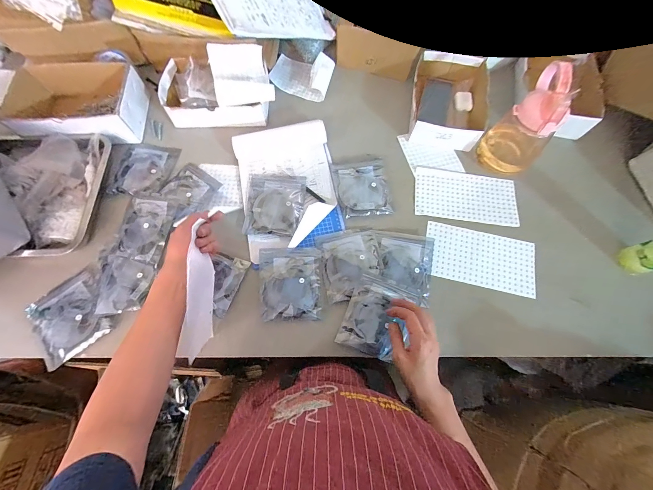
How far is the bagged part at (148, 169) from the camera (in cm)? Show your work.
Edges: (105, 192), (180, 149)
Physical size ≈ 20.3 cm
Apparent size = √((180 − 105)² + (192 − 149)²) = 86 px
Focal length ≈ 280 px
Distance = focal length × physical size ÷ apparent size = 280 × 20.3 ÷ 86 = 66.1 cm
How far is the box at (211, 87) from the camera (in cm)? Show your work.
Edges: (158, 85), (274, 86)
Physical size ≈ 28.3 cm
Apparent size = √((274 − 158)² + (86 − 85)²) = 116 px
Distance = focal length × physical size ÷ apparent size = 280 × 28.3 ÷ 116 = 68.3 cm
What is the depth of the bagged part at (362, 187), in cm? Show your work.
Edges: (355, 159), (367, 216)
Physical size ≈ 13.5 cm
Apparent size = √((367 − 355)² + (216 − 159)²) = 58 px
Distance = focal length × physical size ÷ apparent size = 280 × 13.5 ÷ 58 = 65.2 cm
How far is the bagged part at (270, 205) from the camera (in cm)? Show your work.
Edges: (245, 209), (304, 209)
Physical size ≈ 13.1 cm
Apparent size = 304 − 245 = 59 px
Distance = focal length × physical size ÷ apparent size = 280 × 13.1 ÷ 59 = 62.2 cm
